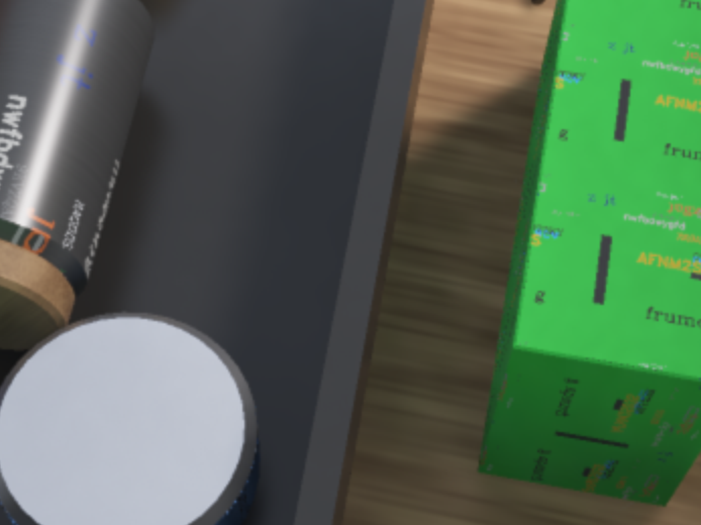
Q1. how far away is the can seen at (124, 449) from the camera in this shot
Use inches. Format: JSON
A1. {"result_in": 18.1}

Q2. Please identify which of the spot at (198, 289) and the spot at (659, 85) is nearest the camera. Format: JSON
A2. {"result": "spot at (659, 85)"}

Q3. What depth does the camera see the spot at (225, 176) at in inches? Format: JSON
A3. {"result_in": 21.6}

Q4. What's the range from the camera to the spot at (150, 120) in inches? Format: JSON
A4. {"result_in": 22.0}

